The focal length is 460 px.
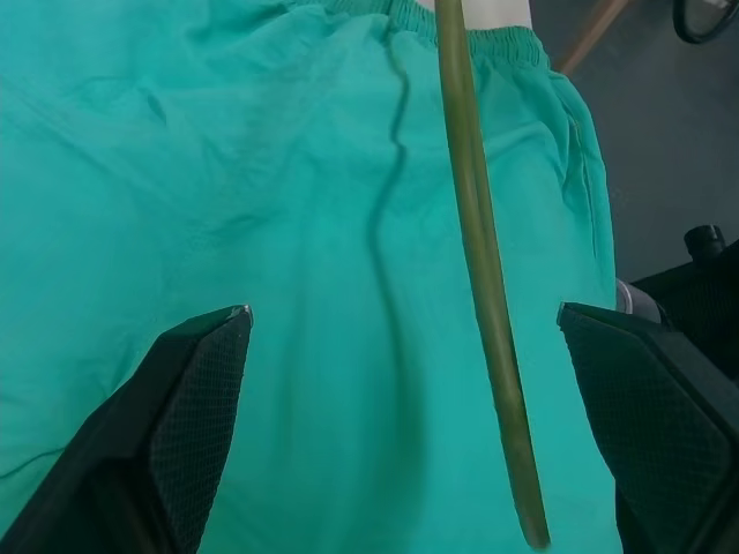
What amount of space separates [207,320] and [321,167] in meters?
0.123

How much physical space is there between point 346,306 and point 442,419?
55 millimetres

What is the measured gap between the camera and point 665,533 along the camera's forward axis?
6.9 centimetres

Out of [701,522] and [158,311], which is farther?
[158,311]

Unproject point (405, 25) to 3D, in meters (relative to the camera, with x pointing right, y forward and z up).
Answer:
(0.021, 0.255, 0.143)

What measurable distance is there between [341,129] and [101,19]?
4.60 inches

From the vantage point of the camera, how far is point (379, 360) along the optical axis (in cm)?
17.1

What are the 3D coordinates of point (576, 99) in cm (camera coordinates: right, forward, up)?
(12.5, 27.3, 10.8)

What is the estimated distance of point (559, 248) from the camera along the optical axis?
0.233 m

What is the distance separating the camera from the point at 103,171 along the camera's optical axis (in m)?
0.172

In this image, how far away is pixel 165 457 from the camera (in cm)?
6.3

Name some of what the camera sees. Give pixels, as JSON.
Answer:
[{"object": "wire", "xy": [478, 277]}]

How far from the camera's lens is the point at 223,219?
178mm

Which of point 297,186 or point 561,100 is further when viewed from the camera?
point 561,100

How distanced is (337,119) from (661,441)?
17.9 centimetres

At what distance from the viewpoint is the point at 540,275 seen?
0.216 metres

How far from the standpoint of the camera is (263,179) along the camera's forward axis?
0.188m

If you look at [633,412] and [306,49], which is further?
[306,49]
